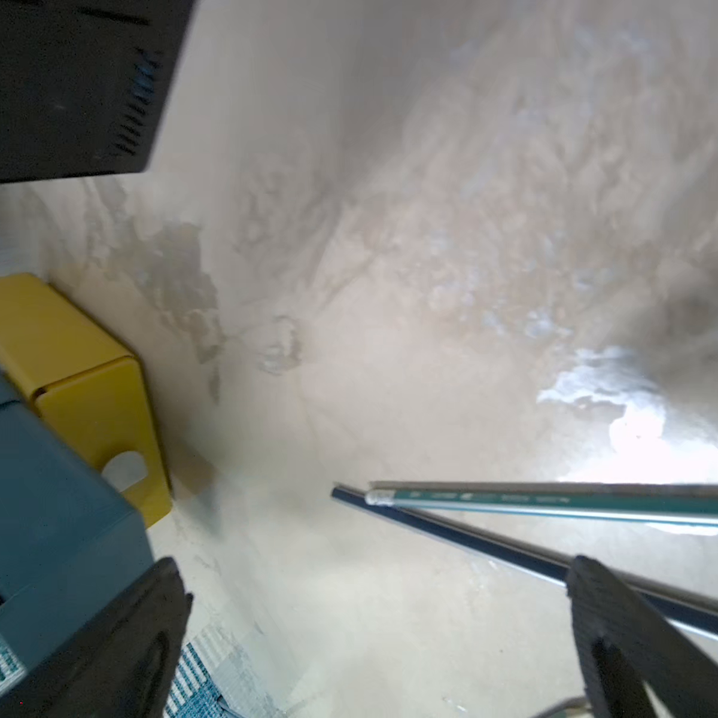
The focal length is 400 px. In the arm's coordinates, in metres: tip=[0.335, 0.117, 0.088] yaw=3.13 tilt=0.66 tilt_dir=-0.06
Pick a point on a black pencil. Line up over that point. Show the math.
Black pencil: at (492, 546)
Spot straight below the gripper: (502, 432)
Error right in the image ≈ 0.004 m
Error up in the image ≈ -0.052 m
Image right, in the arm's axes = (cos(yaw), sin(yaw)) = (cos(3.13), sin(3.13)) = (-1.000, 0.012)
Image up, in the arm's axes = (-sin(yaw), cos(yaw)) = (-0.012, -1.000)
Move = error right · image right + error up · image up = 0.004 · (-1.000, 0.012) + (-0.052) · (-0.012, -1.000) = (-0.003, 0.052) m
Target = tip + move = (0.335, 0.117) + (-0.003, 0.052) = (0.332, 0.169) m
Distance to move = √((-0.003)² + 0.052²) = 0.052 m
Lined up before moving (within 0.02 m)? 0.052 ≥ 0.02, so no
